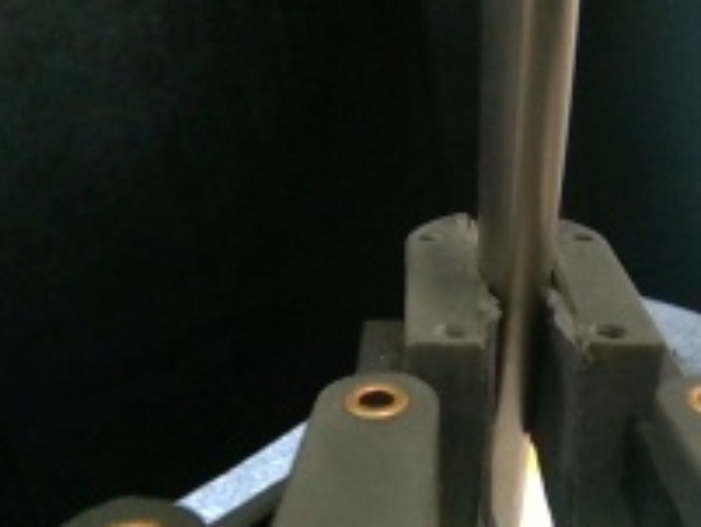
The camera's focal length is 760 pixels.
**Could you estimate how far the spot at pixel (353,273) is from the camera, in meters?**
1.354 meters

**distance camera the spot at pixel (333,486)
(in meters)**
0.062 meters

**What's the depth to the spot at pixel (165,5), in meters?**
1.029 meters

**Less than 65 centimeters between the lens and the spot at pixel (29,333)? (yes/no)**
No

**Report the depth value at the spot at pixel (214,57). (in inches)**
42.9 inches

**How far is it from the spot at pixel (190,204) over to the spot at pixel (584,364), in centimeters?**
109.3 centimeters

